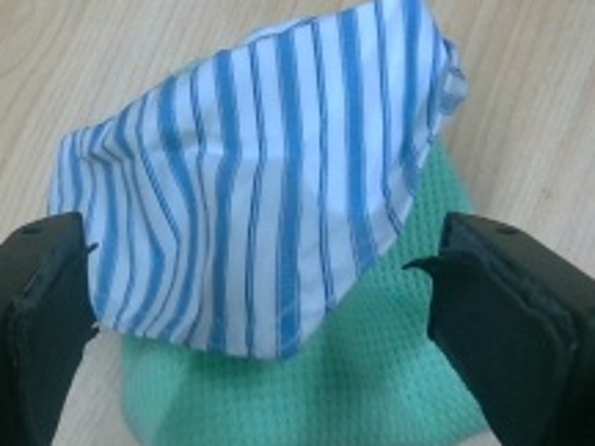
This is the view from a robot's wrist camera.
The spot at pixel 183,414 vs the spot at pixel 56,243: is the first one nearer the camera?
=> no
The spot at pixel 84,114 is how far from the camera?
=> about 213 millimetres
distance camera the spot at pixel 75,428
=> about 179 millimetres
Tell me the distance from the viewpoint to the spot at pixel 152,83.
=> about 214 millimetres
Please tell me the depth of the spot at pixel 249,436 as seen from the camera.
=> about 142 millimetres
depth from camera for the spot at pixel 334,436
=> about 147 millimetres
